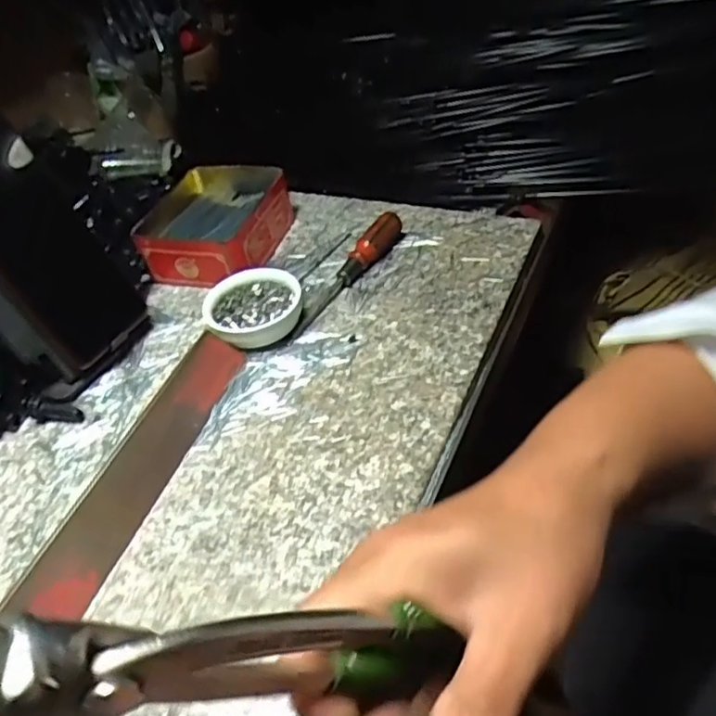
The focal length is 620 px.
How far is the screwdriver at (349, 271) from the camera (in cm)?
49.1
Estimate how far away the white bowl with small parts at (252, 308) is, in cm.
46.5
